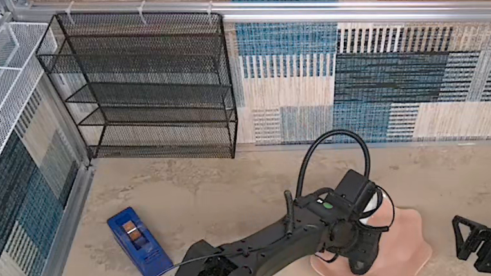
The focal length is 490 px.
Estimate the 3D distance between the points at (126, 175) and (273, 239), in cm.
67.9
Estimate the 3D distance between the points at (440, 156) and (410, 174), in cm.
9.2
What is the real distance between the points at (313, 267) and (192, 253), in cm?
38.8
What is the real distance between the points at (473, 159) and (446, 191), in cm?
12.4
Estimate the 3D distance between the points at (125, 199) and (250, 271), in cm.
66.1
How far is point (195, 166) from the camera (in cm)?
120.5
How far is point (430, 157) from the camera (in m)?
1.220
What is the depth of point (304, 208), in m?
0.725
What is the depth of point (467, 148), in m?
1.237
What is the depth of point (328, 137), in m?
0.858
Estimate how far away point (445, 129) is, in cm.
125.7
